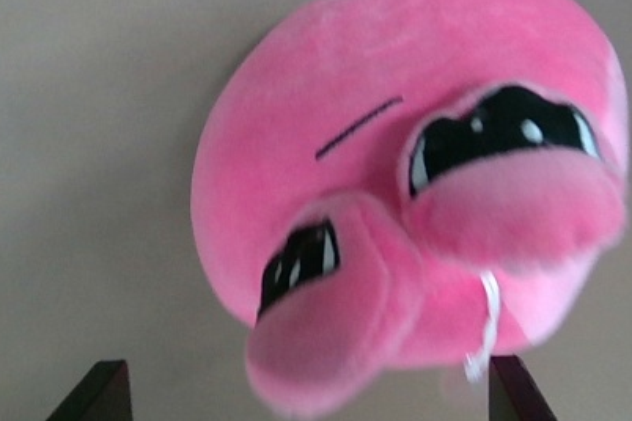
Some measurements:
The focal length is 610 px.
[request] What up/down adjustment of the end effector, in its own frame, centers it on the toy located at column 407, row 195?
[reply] It's 1.8 inches up in the gripper's frame.
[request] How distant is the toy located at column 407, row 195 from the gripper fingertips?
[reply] Looks like 2.1 inches.
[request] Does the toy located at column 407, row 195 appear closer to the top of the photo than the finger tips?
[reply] Yes.
